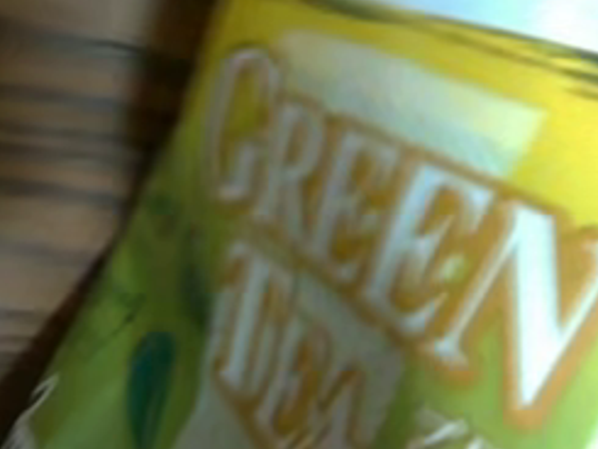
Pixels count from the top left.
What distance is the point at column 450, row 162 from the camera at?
about 7 cm

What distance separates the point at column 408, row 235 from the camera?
about 7 cm

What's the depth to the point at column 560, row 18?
about 7 cm

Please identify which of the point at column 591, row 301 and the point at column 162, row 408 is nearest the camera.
the point at column 591, row 301

